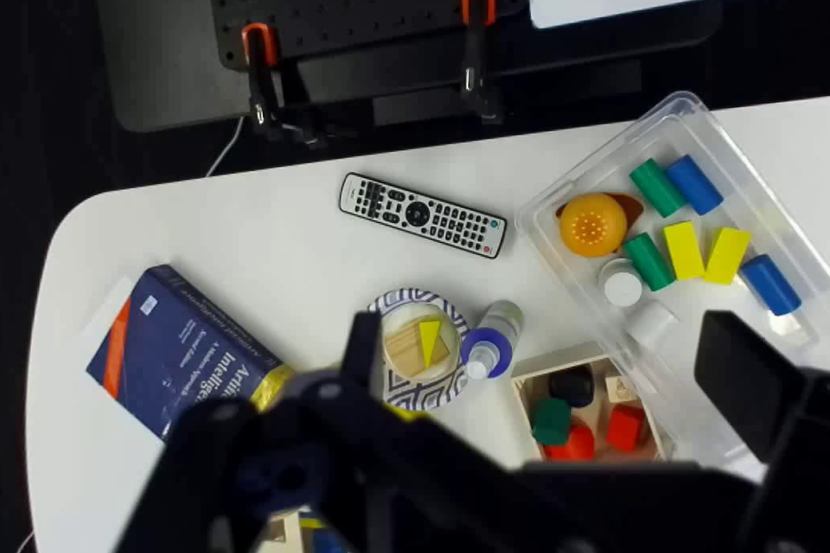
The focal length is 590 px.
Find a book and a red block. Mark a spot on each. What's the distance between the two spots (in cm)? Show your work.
Book: pixel (188, 353), depth ≈ 75.3 cm
Red block: pixel (626, 427), depth ≈ 66.3 cm
Gap in the image plane ≈ 53.7 cm
Depth gap = 75.3 − 66.3 = 9.0 cm
Distance = √(gap in the image plane² + depth gap²) = √(53.7² + 9.0²) = 54.4 cm
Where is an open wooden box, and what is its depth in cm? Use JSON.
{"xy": [562, 364], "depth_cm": 64.9}
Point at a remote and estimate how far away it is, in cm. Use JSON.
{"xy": [424, 214], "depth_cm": 69.5}
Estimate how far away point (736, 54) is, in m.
1.19
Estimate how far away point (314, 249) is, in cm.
74.5
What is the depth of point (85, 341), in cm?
81.3
